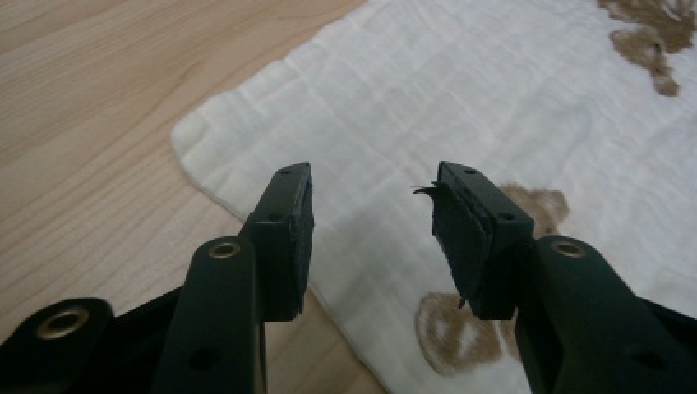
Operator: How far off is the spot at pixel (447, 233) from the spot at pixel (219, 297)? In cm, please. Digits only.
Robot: 5.8
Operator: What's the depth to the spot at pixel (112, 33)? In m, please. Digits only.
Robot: 0.161
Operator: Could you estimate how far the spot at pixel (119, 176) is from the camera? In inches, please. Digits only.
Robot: 5.3
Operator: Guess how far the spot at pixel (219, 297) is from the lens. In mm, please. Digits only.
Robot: 60
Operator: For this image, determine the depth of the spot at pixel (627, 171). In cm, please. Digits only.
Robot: 14.6
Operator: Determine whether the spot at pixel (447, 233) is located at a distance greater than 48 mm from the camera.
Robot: Yep.
